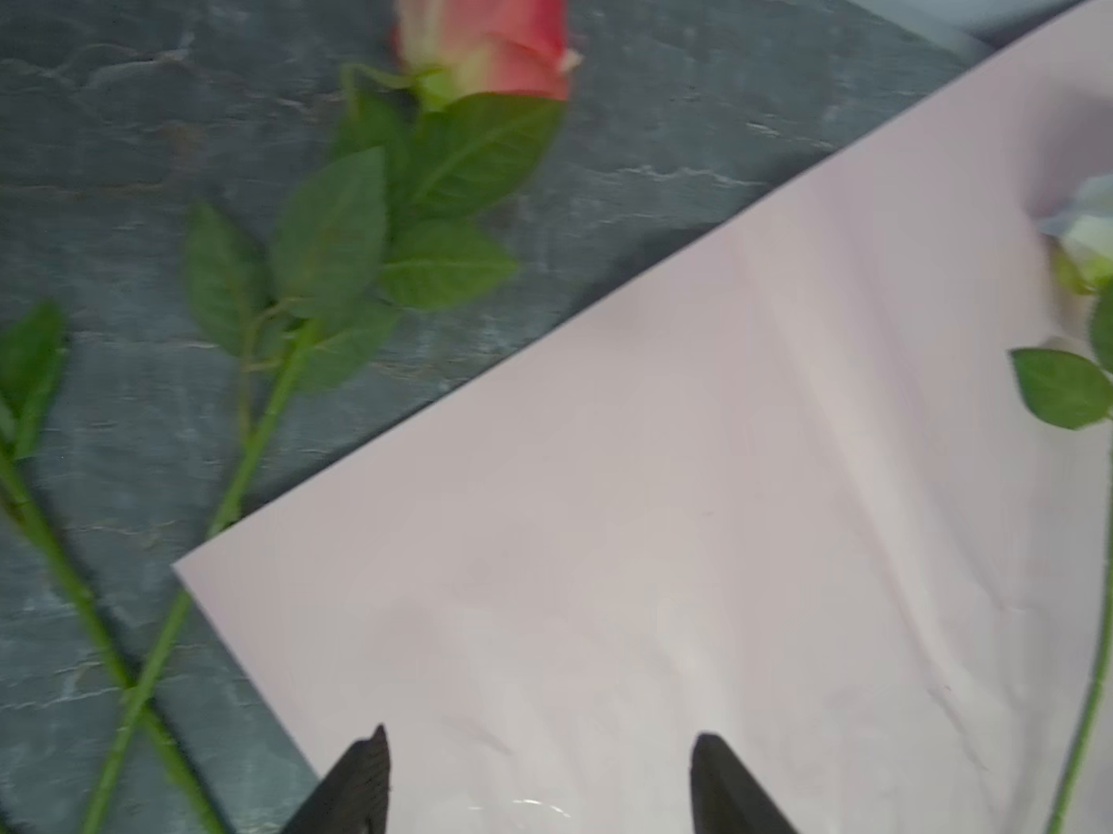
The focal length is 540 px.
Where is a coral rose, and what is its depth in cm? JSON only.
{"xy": [482, 50], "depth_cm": 18.1}
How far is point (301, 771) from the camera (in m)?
0.209
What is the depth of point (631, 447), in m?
0.236
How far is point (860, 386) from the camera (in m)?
0.261
